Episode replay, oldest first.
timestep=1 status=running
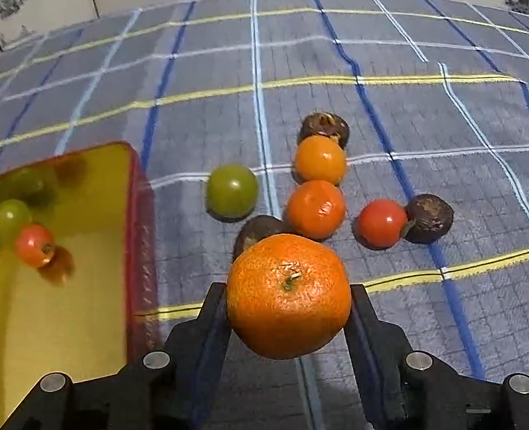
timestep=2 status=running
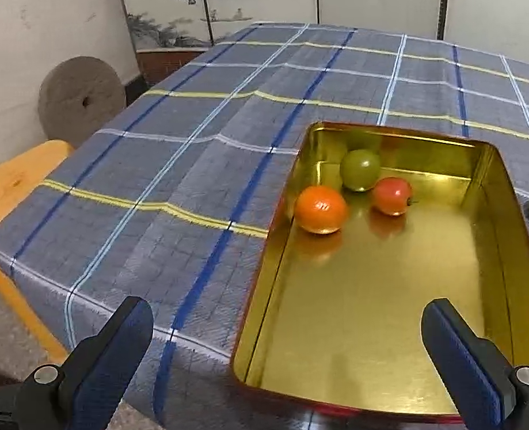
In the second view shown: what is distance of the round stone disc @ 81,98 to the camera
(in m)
About 1.389m.

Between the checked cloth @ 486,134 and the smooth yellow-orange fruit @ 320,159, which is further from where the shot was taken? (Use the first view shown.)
The checked cloth.

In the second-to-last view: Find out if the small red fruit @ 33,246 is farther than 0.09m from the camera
Yes.

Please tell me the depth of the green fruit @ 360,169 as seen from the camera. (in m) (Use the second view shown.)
About 0.289m.

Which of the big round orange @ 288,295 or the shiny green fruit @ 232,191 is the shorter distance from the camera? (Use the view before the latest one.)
The big round orange.

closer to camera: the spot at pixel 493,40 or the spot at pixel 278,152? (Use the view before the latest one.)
The spot at pixel 278,152.

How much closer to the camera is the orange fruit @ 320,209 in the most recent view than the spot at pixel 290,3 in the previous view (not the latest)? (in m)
0.230m.

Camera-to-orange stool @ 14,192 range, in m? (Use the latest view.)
About 0.641m.

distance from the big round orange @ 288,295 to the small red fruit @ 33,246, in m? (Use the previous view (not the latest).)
About 0.213m.

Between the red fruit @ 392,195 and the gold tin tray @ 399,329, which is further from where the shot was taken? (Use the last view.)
The red fruit.

